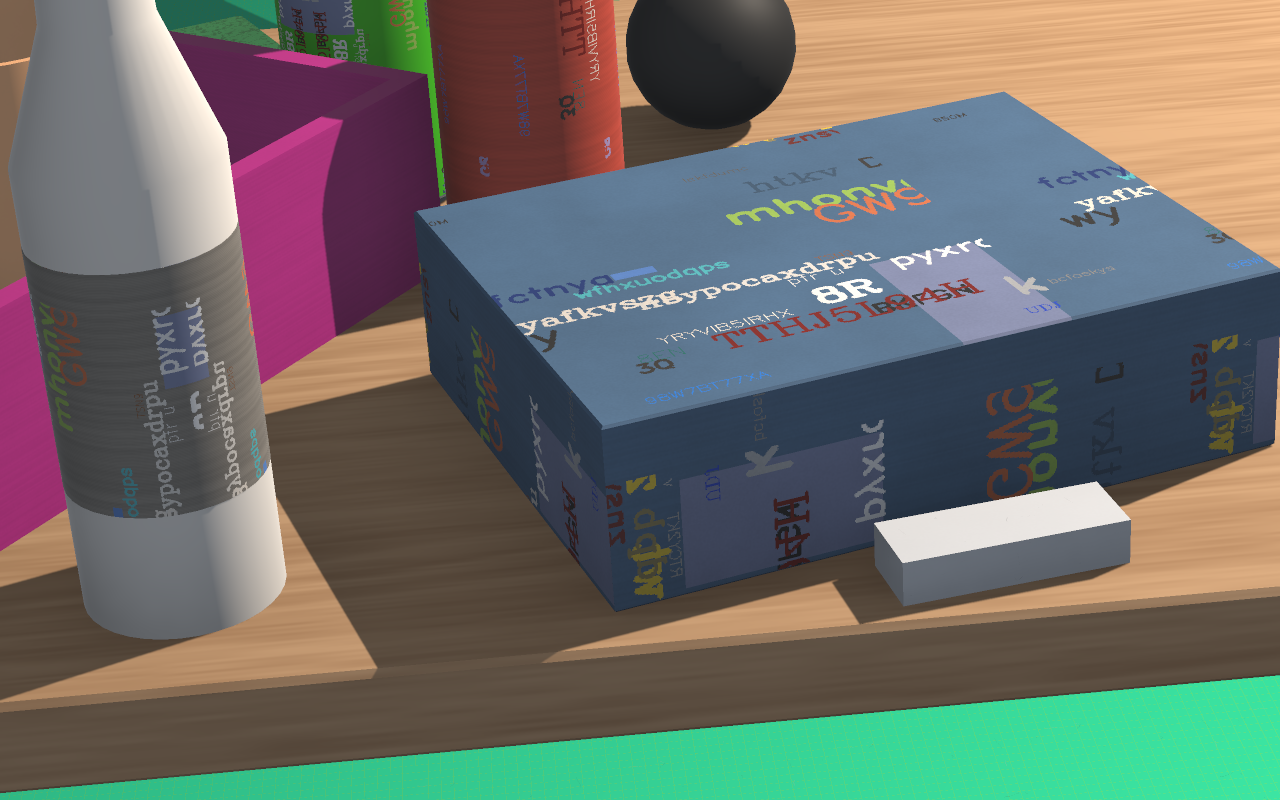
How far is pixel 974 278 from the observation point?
0.839 metres

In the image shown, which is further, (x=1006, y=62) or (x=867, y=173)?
(x=1006, y=62)

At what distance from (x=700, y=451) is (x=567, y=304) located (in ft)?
0.272

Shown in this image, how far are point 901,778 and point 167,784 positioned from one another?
59.0 cm

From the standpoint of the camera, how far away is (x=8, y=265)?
3.127ft

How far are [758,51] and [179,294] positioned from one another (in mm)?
395

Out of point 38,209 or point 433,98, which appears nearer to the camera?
point 38,209

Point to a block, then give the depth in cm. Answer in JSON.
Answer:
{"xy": [1001, 543], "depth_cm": 78.7}

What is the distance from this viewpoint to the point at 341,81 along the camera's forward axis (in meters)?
0.998

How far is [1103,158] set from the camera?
918 mm

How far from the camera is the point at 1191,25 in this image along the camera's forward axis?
1.205m

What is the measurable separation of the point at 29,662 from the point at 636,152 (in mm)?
405

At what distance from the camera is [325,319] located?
0.965m

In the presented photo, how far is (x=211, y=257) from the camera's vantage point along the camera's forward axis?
755mm

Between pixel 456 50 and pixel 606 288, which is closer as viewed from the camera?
pixel 606 288

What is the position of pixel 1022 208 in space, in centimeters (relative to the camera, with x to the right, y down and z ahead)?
(12.2, -6.1, 88.4)

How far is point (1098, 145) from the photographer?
3.569 feet

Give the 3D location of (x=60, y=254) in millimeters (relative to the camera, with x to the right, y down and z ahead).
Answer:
(-156, -39, 744)
